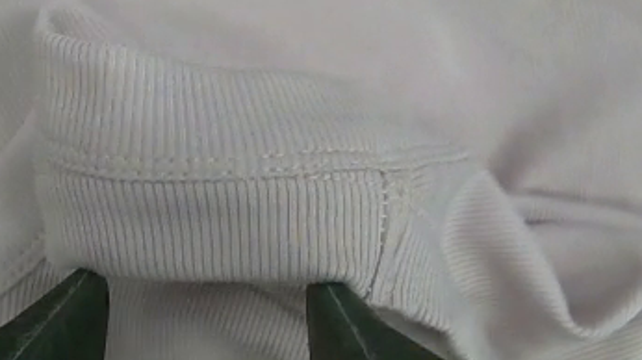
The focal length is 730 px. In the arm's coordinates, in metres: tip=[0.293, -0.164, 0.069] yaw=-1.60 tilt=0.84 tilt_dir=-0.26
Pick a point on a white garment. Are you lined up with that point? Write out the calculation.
White garment: pixel (427, 25)
Going straight down, the gripper lands at: (205, 287)
Offset right in the picture ~ 0.077 m
Offset up in the picture ~ 0.064 m
Picture right, in the arm's axes = (cos(yaw), sin(yaw)) = (cos(-1.60), sin(-1.60)) = (-0.029, -1.000)
Picture up, in the arm's axes = (-sin(yaw), cos(yaw)) = (1.000, -0.029)
Move = offset right * picture right + offset up * picture up = 0.077 * (-0.029, -1.000) + 0.064 * (1.000, -0.029) = (0.062, -0.079) m
Target = tip + move = (0.293, -0.164) + (0.062, -0.079) = (0.355, -0.243) m
Distance to move = sqrt(0.062**2 + (-0.079)**2) = 0.100 m
Lined up (within 0.02 m)? 0.100 >= 0.02, so no
